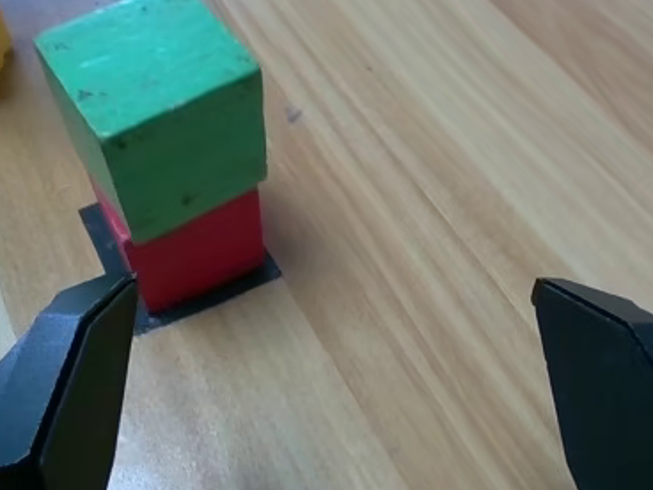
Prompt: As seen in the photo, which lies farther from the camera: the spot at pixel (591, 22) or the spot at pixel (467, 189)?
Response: The spot at pixel (591, 22) sits farther back.

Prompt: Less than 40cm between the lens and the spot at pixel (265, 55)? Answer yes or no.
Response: Yes.

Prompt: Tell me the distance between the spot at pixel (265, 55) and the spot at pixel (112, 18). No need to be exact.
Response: Looks like 12cm.

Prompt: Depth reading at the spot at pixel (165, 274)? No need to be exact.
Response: 20cm from the camera.

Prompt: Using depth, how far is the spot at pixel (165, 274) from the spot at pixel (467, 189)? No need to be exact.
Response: Straight line: 11cm.

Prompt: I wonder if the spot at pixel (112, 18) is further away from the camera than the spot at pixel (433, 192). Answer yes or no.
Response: No.

